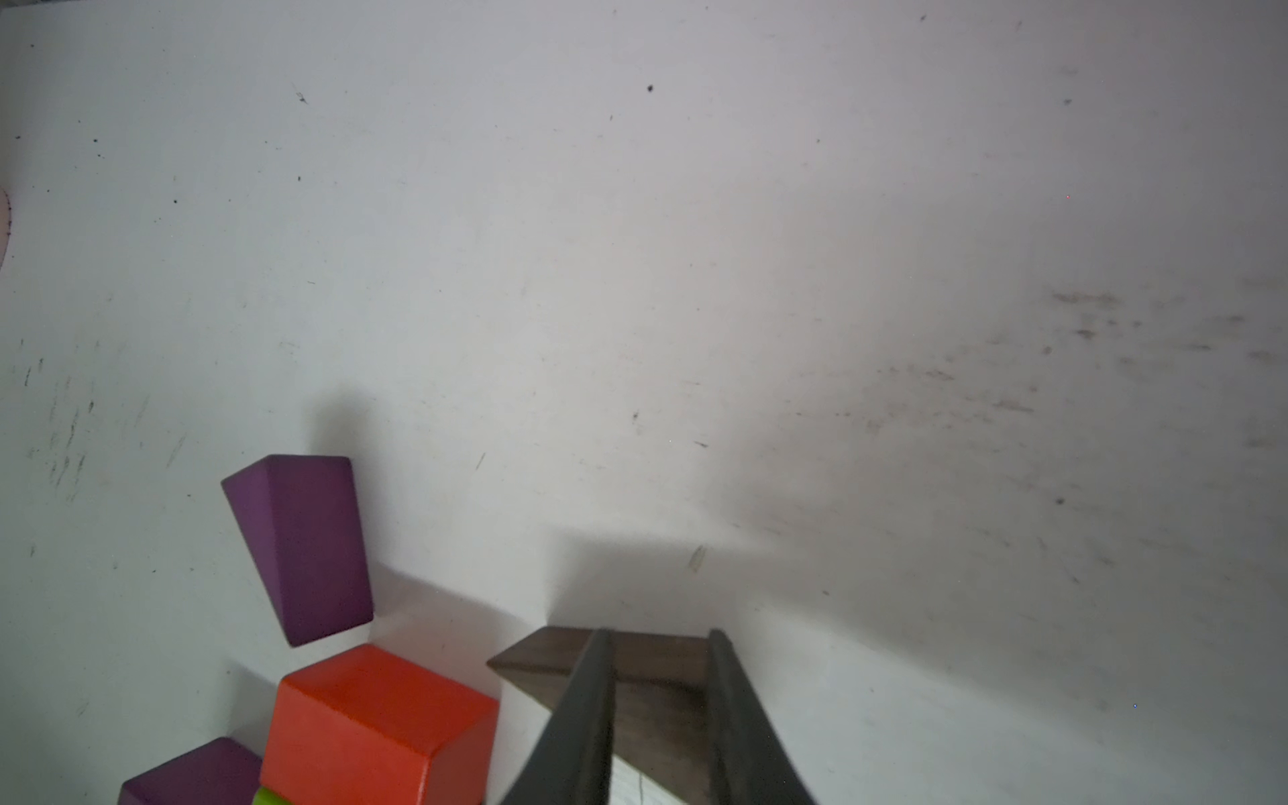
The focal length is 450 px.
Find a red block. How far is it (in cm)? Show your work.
Location: (382, 733)
Endpoints: (271, 724), (496, 724)
Size in pixels = 496 - 271 = 225 px
Physical size ≈ 6.5 cm
Depth = focal length * physical size / size in pixels = 450 * 6.5 / 225 = 13.0 cm
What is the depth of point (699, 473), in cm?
13.3
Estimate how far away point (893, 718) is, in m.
0.111
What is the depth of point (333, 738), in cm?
12.6
